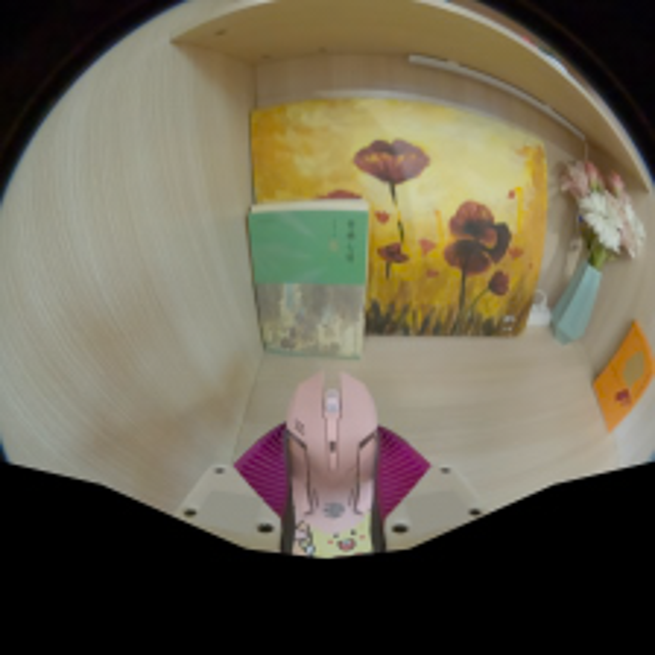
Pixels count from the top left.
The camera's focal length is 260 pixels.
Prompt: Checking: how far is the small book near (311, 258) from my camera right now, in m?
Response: 0.347

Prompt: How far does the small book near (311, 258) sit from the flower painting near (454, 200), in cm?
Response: 23.3

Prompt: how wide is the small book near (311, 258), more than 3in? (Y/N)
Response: Y

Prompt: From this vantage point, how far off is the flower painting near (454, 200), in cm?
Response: 31.1

